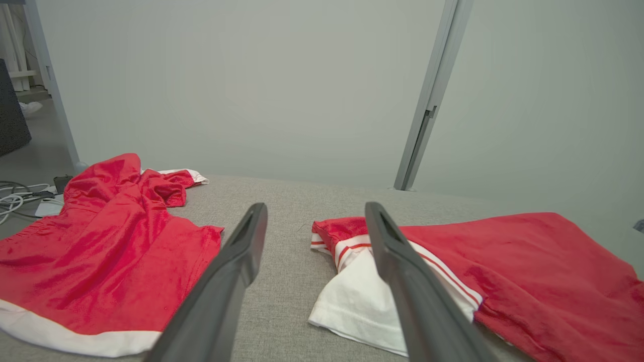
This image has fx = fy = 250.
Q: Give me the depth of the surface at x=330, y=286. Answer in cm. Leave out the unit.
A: 22.1
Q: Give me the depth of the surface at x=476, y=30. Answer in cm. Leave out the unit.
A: 61.1
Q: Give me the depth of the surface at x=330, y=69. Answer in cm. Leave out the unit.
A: 63.1
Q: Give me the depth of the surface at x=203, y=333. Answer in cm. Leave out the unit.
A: 5.6
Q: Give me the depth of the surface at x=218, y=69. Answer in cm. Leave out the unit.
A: 61.6
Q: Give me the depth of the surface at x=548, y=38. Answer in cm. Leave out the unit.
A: 61.7
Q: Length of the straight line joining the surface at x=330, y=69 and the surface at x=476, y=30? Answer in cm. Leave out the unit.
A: 38.3
